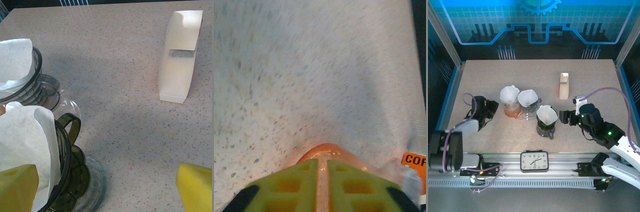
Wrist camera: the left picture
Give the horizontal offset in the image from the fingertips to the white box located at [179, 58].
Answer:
13.3 centimeters to the right
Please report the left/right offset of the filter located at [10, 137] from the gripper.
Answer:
10.0 centimeters to the left
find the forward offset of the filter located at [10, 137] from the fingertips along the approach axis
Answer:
8.0 centimeters
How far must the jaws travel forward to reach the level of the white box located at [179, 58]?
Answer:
25.2 centimeters
